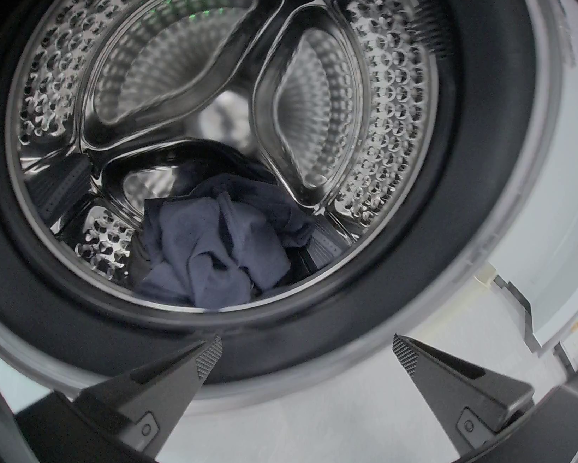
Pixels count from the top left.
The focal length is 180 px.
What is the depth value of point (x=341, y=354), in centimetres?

Approximately 12.0 cm.

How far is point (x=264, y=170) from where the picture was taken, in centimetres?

Approximately 30.7 cm.

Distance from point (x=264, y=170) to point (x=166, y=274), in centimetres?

Approximately 22.9 cm.

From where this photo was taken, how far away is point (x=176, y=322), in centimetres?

Approximately 12.7 cm.

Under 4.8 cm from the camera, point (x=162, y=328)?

Nope.

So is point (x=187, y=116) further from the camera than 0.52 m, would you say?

Nope.

